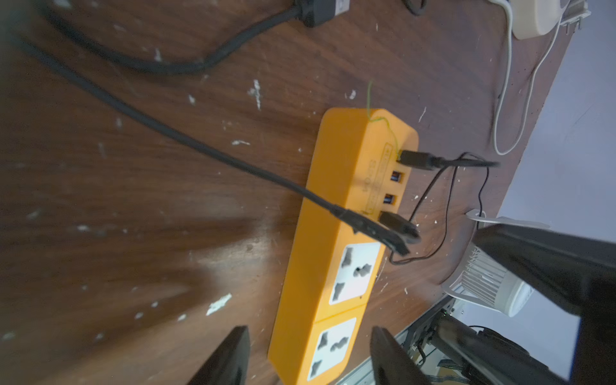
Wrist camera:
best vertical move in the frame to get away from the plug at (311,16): down
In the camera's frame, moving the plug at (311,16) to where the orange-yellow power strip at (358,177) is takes 22 millimetres right, 64 millimetres down and 9 millimetres forward.
